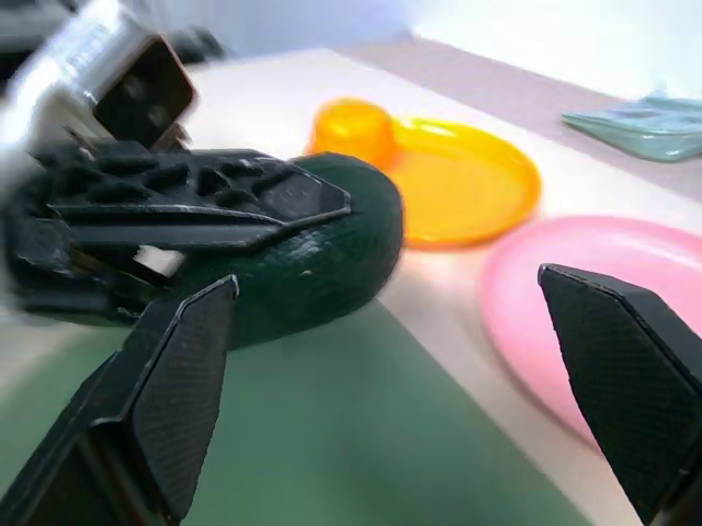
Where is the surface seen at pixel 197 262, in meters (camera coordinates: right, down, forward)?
(-0.041, 0.000, 0.119)

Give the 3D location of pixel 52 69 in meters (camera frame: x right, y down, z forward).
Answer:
(-0.095, -0.063, 0.139)

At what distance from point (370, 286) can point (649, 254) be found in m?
0.25

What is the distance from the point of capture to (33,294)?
12.2cm

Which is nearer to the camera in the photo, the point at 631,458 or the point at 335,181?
the point at 631,458

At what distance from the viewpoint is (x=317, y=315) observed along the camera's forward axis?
12.6cm

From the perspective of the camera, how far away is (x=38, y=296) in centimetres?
12.2

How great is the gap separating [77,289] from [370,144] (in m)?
0.27

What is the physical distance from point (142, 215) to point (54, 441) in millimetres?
65

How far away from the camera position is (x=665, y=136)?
0.42 metres

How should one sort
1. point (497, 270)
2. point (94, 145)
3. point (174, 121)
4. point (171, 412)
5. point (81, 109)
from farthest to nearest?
point (497, 270), point (174, 121), point (81, 109), point (94, 145), point (171, 412)

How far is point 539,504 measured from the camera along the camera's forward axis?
174mm

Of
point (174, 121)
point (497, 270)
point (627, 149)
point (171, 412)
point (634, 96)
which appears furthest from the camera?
point (634, 96)

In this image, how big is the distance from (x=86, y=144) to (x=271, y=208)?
5.5 centimetres

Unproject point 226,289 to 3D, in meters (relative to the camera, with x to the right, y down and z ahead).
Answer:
(-0.025, 0.006, 0.092)

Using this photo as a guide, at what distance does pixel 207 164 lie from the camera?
0.11 m

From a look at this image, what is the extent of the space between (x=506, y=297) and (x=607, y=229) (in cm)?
10.6

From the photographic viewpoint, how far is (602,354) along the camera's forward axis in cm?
7.8

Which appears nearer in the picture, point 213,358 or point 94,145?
point 213,358

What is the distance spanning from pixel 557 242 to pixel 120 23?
27.5 centimetres

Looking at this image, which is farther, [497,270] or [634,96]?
[634,96]

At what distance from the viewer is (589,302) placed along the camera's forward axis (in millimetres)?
82

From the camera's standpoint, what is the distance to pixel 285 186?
11.8 centimetres
